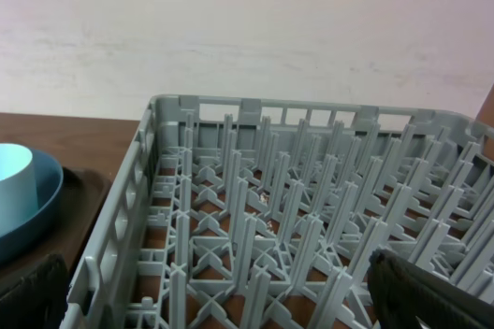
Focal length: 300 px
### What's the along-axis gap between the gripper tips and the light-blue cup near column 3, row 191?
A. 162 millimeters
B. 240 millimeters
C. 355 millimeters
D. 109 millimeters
A

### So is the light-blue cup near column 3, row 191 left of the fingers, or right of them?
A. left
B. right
A

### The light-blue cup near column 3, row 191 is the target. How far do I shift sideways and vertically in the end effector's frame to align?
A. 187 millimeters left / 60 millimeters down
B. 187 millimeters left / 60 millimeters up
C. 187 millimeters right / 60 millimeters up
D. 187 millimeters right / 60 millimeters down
A

